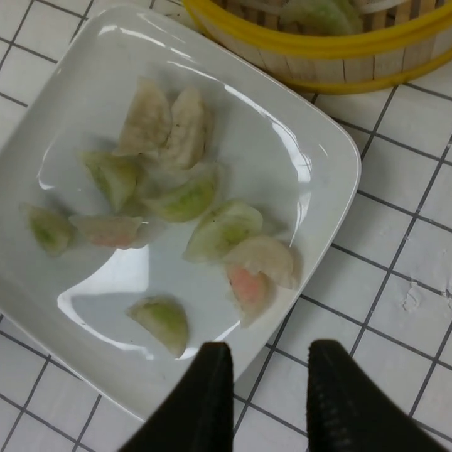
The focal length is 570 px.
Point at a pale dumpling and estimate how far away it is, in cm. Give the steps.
Pixel: (149, 120)
Edges: (137, 155), (159, 88)
Apparent size = sqrt((159 - 137)^2 + (155 - 88)^2) = 71 px
Real size ≈ 5.2 cm
Distance = focal length * real size / apparent size = 570 * 5.2 / 71 = 41.7 cm
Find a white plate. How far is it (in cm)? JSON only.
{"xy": [285, 152], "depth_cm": 39.3}
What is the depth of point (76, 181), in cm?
42.2
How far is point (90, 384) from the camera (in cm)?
38.8
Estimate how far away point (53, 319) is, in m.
0.411
